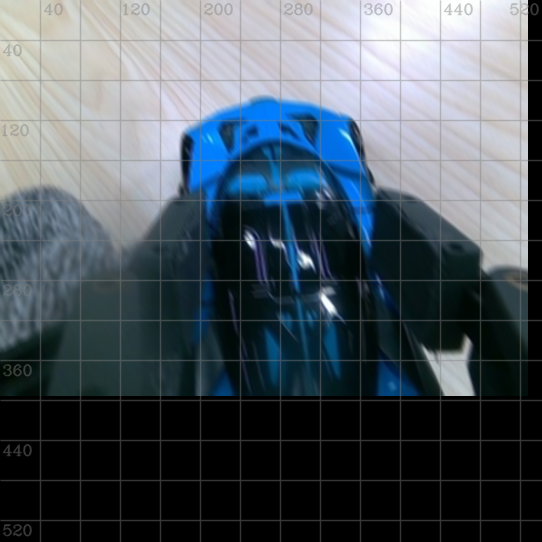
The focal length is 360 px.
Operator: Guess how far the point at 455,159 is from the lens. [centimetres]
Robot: 15.4
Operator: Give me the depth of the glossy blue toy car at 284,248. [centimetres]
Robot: 8.4
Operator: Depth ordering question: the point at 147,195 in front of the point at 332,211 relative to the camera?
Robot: nope
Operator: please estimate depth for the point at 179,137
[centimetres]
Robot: 16.5
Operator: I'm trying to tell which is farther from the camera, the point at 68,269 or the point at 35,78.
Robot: point at 35,78
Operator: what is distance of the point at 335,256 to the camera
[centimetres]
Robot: 8.4
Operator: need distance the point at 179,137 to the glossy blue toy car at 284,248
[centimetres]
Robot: 10.1
